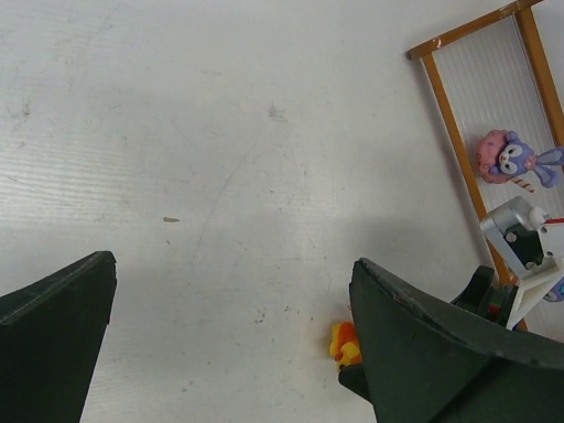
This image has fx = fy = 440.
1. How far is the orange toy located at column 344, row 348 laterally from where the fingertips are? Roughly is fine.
Right 9 centimeters.
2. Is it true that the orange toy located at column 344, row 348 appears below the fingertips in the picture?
Yes.
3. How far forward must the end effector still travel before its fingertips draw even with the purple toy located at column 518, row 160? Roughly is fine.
23 centimeters.
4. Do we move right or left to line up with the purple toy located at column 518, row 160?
Right.
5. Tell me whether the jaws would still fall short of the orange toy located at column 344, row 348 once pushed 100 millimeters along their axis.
No.
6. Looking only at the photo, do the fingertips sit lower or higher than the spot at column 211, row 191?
Lower.
